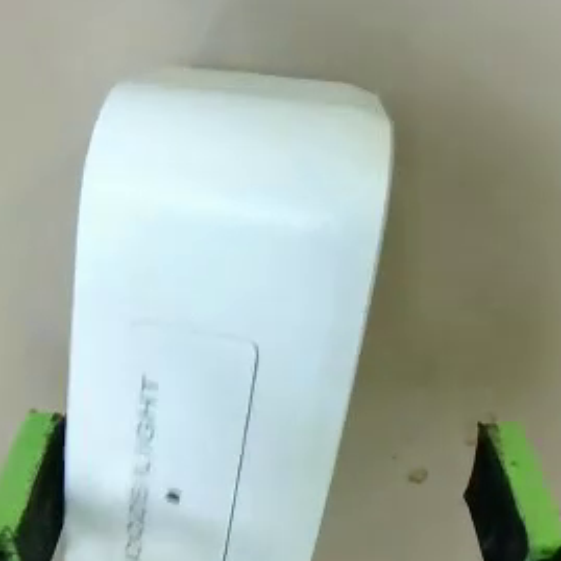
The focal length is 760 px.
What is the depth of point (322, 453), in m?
0.125
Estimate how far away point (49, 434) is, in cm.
13.3
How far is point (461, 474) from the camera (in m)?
0.200
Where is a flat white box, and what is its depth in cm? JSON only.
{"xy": [226, 311], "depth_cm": 12.0}
